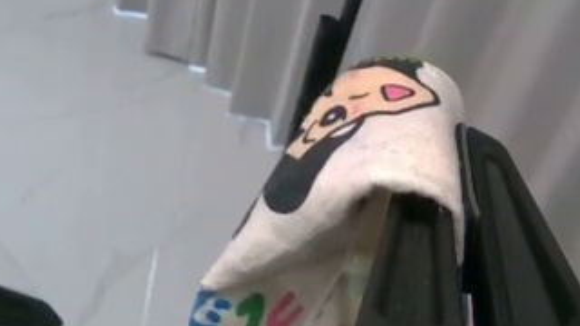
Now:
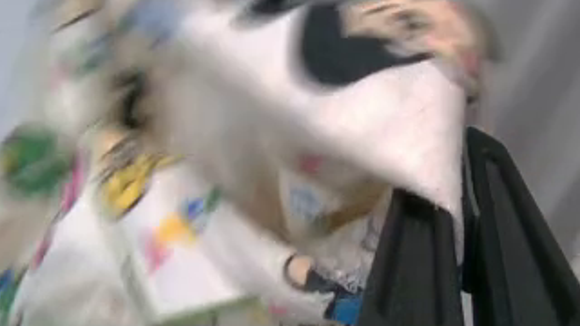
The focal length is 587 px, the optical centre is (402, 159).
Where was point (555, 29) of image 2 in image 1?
out of view
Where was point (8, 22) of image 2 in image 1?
out of view
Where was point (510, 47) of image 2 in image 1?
[557, 129]
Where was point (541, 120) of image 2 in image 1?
out of view
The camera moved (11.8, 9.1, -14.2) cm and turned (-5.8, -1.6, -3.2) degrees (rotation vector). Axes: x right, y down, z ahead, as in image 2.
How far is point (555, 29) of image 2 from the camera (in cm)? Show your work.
Match in image 1: out of view, so can't triangulate
Depth by eye: about 126.9 cm
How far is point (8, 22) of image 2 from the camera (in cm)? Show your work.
Match in image 1: out of view, so can't triangulate
Depth by eye: about 154.7 cm
